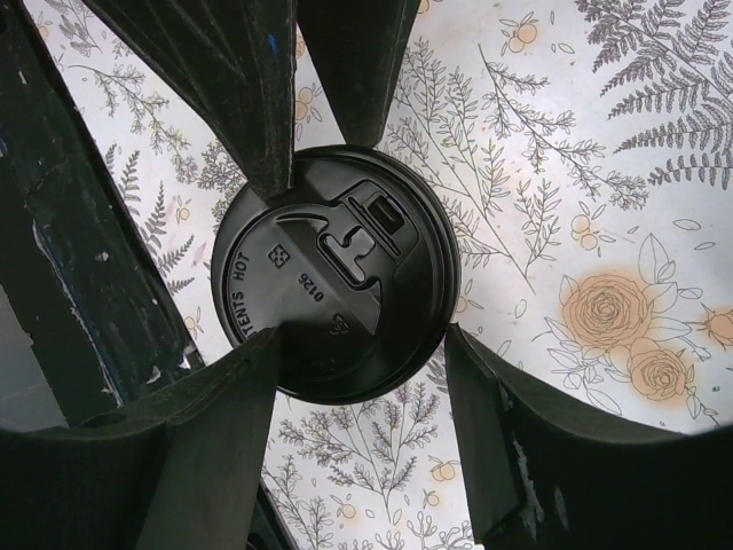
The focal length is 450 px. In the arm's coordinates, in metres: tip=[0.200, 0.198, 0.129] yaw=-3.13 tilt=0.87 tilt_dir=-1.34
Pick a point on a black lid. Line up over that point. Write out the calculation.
Black lid: pixel (345, 262)
Where the gripper would land: (362, 337)
Error right in the picture ≈ -0.005 m
Error up in the picture ≈ 0.024 m
Picture right, in the arm's axes = (cos(yaw), sin(yaw)) = (cos(-3.13), sin(-3.13)) = (-1.000, -0.012)
Picture up, in the arm's axes = (-sin(yaw), cos(yaw)) = (0.012, -1.000)
Move = error right × picture right + error up × picture up = -0.005 × (-1.000, -0.012) + 0.024 × (0.012, -1.000) = (0.005, -0.024) m
Target = tip + move = (0.200, 0.198) + (0.005, -0.024) = (0.205, 0.174) m
Distance to move = √(0.005² + (-0.024)²) = 0.025 m
Lined up already (within 0.02 m)? 0.025 ≥ 0.02, so no
